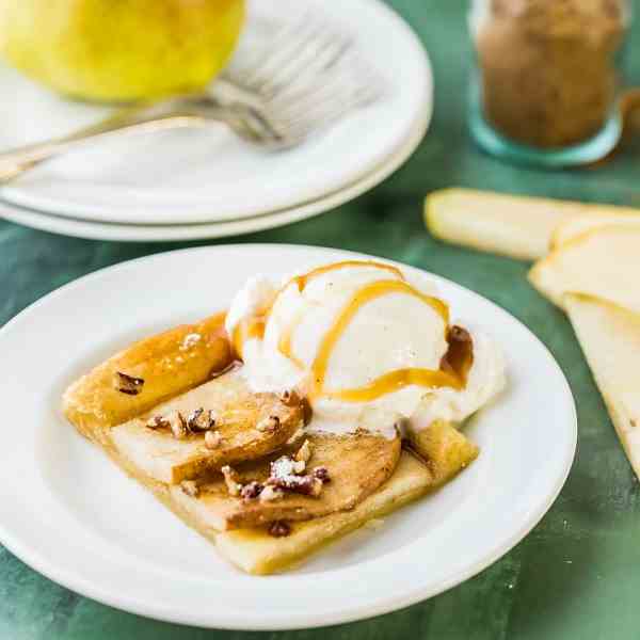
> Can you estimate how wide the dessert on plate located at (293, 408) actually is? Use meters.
Roughly 0.082 meters.
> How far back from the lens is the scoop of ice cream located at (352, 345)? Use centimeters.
The scoop of ice cream located at (352, 345) sits about 55.3 centimeters away.
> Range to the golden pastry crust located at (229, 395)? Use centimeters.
Depth: 55.5 centimeters.
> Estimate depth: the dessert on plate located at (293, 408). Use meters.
Maybe 0.542 meters.
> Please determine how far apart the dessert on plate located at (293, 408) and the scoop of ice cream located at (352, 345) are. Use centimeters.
2.8 centimeters
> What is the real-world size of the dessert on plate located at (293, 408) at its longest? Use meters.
Looks like 0.123 meters.
